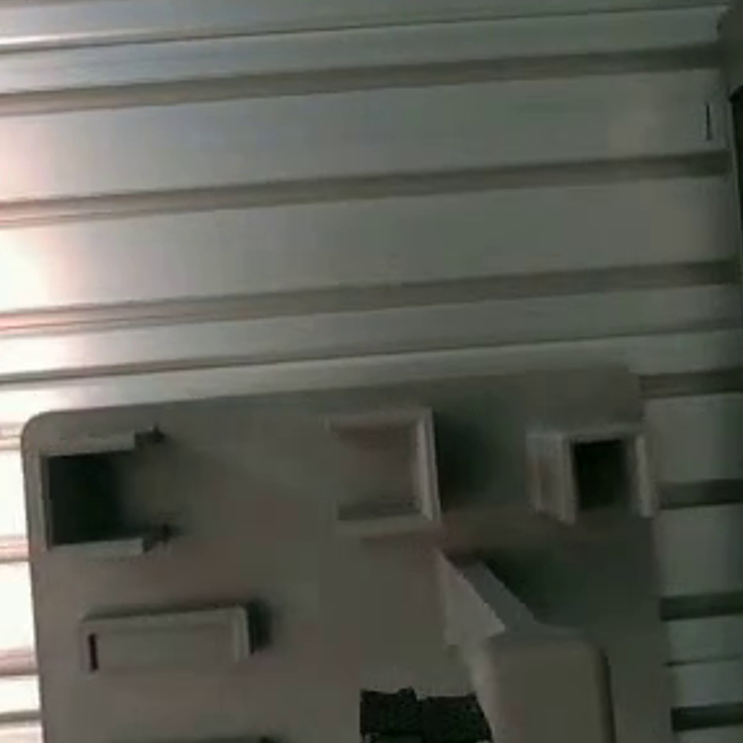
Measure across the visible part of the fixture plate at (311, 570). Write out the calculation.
True size ≈ 21.8 cm
Edge pixels: (34, 637), (657, 593)
Size in the image = √((657 − 34)² + (637 − 593)²) = 625 px
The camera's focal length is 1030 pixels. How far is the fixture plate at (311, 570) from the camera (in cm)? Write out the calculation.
Depth = focal length × true size ÷ size in the image = 1030 × 21.8 ÷ 625 = 35.9 cm
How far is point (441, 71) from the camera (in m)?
0.37
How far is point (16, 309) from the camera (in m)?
0.36
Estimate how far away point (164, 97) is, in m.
0.37
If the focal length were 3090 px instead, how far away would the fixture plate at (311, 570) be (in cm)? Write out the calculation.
Depth = focal length × true size ÷ size in the image = 3090 × 21.8 ÷ 625 = 107.8 cm
